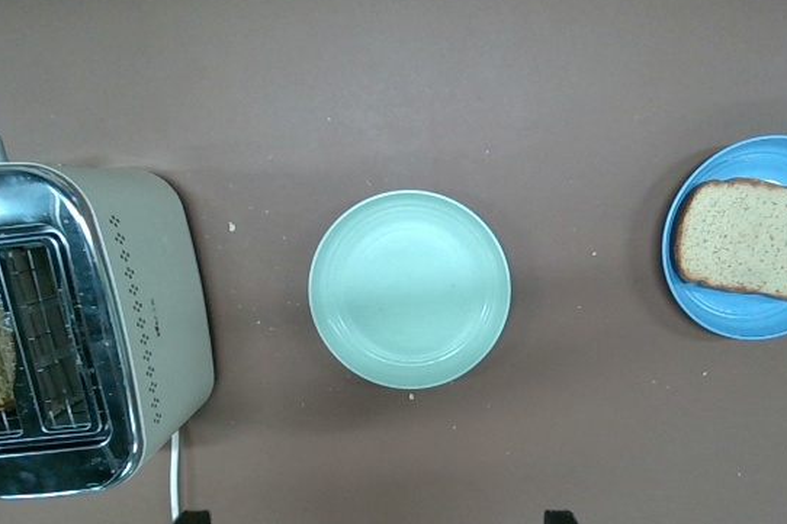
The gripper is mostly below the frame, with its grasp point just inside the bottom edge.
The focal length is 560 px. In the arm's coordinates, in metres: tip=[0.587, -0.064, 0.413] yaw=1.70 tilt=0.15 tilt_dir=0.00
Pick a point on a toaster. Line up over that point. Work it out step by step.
Toaster: at (83, 253)
Where the gripper would land: (413, 272)
Error right in the picture ≈ -0.227 m
Error up in the picture ≈ 0.049 m
Picture right, in the arm's axes = (cos(yaw), sin(yaw)) = (cos(1.70), sin(1.70)) = (-0.129, 0.992)
Picture up, in the arm's axes = (-sin(yaw), cos(yaw)) = (-0.992, -0.129)
Move = error right × picture right + error up × picture up = -0.227 × (-0.129, 0.992) + 0.049 × (-0.992, -0.129) = (-0.019, -0.232) m
New position = tip + move = (0.587, -0.064) + (-0.019, -0.232) = (0.568, -0.296) m
Length of the move = √((-0.019)² + (-0.232)²) = 0.233 m
Lined up to begin with (within 0.02 m)? 0.233 ≥ 0.02, so no
